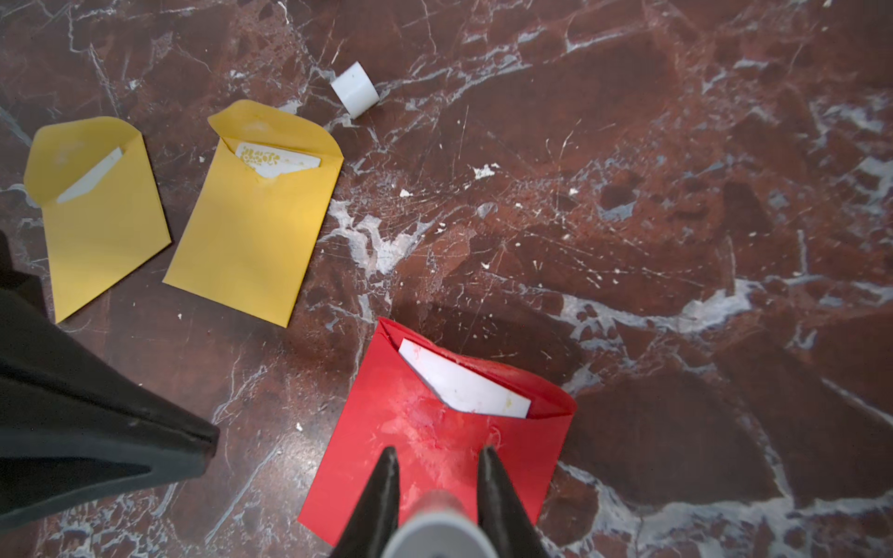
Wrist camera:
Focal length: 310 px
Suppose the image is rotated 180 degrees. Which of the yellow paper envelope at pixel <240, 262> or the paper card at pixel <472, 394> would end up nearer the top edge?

The paper card

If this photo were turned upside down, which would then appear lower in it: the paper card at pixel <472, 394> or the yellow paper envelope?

The yellow paper envelope

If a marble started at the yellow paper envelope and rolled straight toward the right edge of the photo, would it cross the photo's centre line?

Yes

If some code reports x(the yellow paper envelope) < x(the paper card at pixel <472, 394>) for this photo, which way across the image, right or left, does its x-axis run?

Right

